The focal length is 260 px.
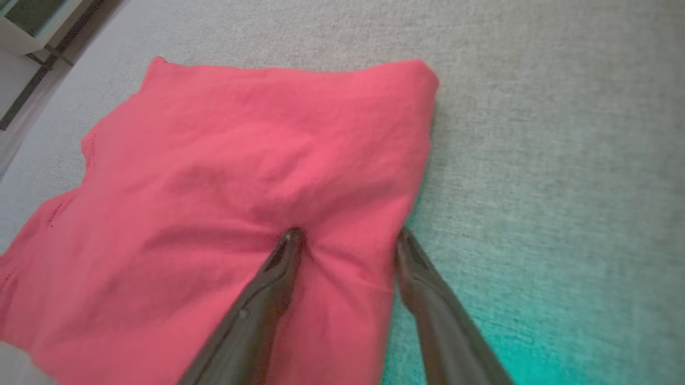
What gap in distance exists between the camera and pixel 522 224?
88mm

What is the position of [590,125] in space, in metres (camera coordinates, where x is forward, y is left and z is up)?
(0.088, -0.086, 0.031)

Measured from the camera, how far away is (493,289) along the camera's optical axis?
8.6 cm

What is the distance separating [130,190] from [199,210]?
3.8cm

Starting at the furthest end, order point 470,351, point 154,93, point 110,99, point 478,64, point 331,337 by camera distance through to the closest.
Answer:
point 110,99 → point 154,93 → point 478,64 → point 331,337 → point 470,351

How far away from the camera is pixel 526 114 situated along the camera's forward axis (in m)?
0.097

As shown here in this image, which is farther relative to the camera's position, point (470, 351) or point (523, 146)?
point (523, 146)

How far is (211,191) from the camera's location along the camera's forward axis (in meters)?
0.101

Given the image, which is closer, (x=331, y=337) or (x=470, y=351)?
(x=470, y=351)

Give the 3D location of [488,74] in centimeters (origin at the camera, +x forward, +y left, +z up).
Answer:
(10.8, -6.1, 5.8)

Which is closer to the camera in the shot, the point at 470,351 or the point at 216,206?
the point at 470,351

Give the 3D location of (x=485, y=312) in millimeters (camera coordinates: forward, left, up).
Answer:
(85, -46, -32)

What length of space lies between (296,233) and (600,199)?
3.99 inches

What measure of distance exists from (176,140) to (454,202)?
122mm

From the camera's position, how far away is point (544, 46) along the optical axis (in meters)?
0.103

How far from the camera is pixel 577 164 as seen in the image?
0.284 ft

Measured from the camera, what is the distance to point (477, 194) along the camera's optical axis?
0.095 metres

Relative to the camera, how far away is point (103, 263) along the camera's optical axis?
0.099 meters

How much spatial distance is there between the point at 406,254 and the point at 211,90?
0.390 feet

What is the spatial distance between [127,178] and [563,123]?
0.176 metres

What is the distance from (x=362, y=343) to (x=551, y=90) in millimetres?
116

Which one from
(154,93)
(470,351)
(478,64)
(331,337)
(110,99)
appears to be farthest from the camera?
(110,99)

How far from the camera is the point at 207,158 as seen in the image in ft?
0.342
